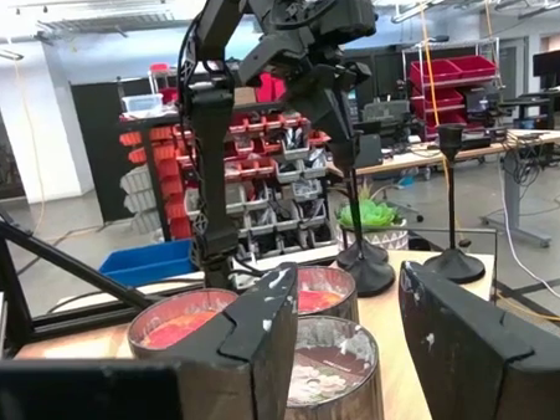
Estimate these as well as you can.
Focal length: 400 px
Estimate the camera's range to pixel <160, 3>. -> Depth: 4.78 m.
Can you see whether pixel <6, 105> or pixel <234, 178> is farther from the camera? -> Pixel <6, 105> is farther.
From where this photo was taken, how far away is pixel <88, 298>? -> It's 0.89 m away.
Is pixel <253, 273> more distant from the camera than 0.48 m? Write 1 for yes and 0 for no. -> 1
How far is pixel <497, 29> away from pixel <88, 298>? -> Best guess: 5.86 m.
Distance from pixel <234, 178> to pixel <395, 370>? -> The distance is about 2.24 m.
Estimate the camera's range to pixel <497, 29>. -> About 5.02 m from the camera.
